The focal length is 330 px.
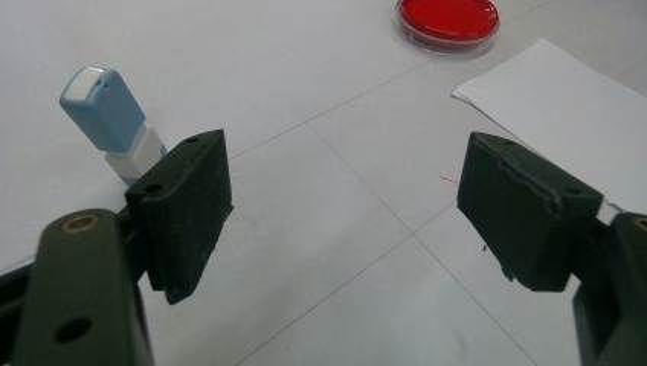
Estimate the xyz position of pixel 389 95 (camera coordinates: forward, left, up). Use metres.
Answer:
(0.217, -0.045, 0.057)

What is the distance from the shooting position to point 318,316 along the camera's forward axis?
0.139 m

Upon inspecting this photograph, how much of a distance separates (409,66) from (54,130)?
0.229 meters

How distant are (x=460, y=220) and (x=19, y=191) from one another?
224 millimetres

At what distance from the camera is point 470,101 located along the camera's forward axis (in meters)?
0.216

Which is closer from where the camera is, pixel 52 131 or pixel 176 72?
pixel 52 131

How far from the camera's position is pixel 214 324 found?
0.444 feet

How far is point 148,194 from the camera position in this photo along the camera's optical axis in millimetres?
72

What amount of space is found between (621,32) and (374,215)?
0.283 meters

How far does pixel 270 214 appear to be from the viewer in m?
0.165

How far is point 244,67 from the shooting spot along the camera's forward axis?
0.747 feet

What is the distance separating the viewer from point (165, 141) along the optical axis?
0.188 metres

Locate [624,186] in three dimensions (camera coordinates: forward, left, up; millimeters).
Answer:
(182, -169, -3)

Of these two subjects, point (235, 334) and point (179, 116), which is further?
point (179, 116)

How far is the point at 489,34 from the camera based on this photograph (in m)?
0.241

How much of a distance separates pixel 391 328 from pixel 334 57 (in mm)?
183

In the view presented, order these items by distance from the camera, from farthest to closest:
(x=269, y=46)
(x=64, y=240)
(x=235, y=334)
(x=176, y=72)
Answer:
(x=269, y=46)
(x=176, y=72)
(x=235, y=334)
(x=64, y=240)

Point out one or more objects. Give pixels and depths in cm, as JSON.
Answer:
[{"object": "small blue-and-white flash drive", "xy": [112, 121], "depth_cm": 13.5}]
